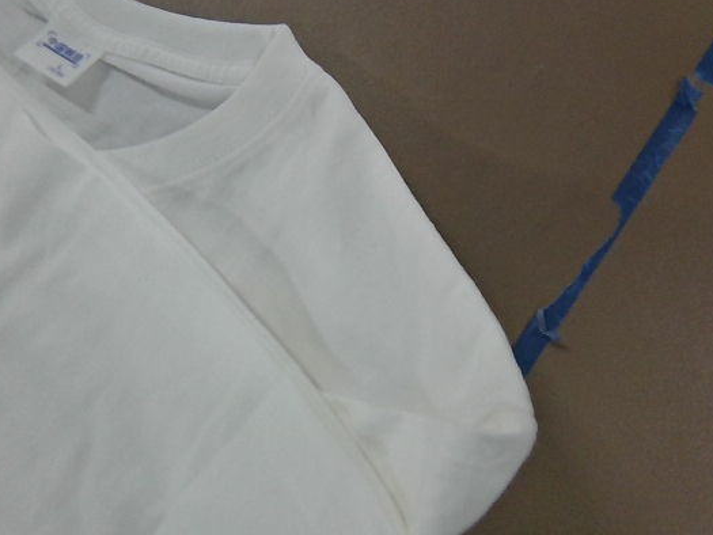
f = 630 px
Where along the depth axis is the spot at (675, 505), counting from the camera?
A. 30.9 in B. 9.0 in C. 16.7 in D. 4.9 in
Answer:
B
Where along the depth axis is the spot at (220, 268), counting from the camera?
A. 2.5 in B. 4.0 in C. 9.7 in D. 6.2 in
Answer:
C
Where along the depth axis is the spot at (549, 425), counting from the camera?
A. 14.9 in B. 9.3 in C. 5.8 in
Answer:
B
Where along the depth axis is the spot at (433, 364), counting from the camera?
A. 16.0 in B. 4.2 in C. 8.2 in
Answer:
C
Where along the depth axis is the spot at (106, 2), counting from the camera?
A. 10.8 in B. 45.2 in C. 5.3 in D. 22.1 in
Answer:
A
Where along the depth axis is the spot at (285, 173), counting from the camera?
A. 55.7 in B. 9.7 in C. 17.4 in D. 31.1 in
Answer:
B
